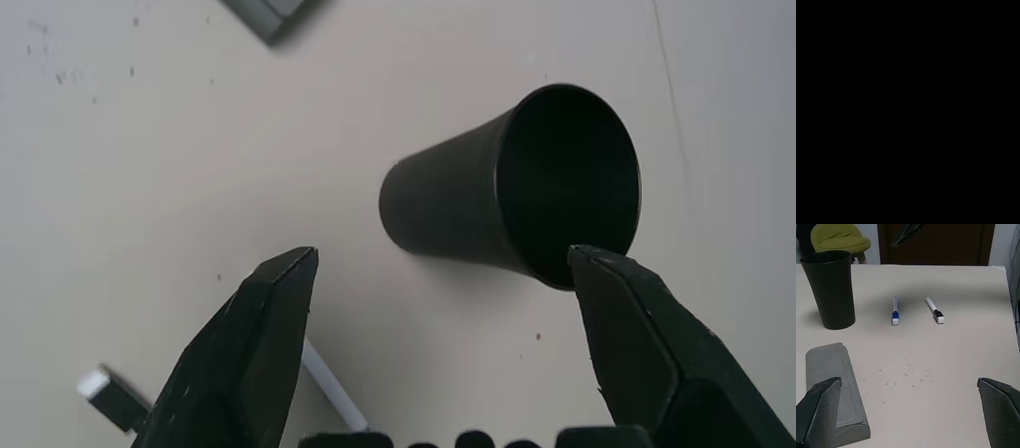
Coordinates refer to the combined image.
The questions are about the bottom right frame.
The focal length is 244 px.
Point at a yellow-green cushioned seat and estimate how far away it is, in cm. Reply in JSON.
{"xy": [840, 235], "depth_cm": 169.6}
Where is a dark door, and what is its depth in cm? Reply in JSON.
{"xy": [942, 242], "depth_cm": 194.4}
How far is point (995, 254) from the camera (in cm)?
188.6
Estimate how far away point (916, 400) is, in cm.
28.2
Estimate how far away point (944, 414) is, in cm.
26.3
